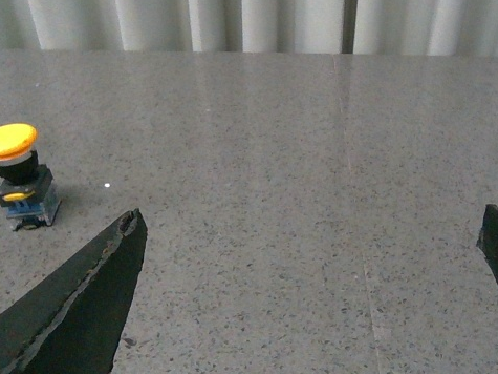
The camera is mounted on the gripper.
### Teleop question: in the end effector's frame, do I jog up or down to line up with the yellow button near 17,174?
Down.

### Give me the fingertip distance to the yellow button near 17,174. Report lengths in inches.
10.9 inches.

